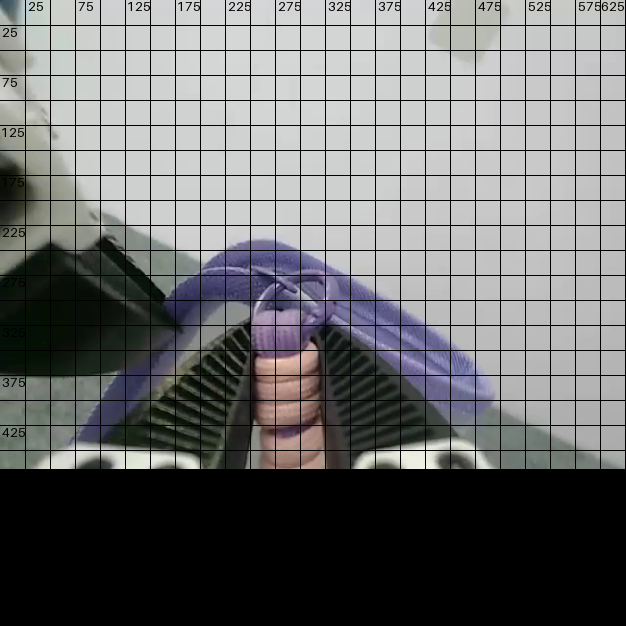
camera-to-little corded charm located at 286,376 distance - 10.3 centimeters
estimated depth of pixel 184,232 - 55.9 centimeters
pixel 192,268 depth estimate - 53.2 centimeters
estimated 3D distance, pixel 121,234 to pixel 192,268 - 9.6 centimeters
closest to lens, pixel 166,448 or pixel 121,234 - pixel 166,448
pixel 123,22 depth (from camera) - 48.8 centimeters
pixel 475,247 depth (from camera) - 49.0 centimeters
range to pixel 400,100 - 45.4 centimeters
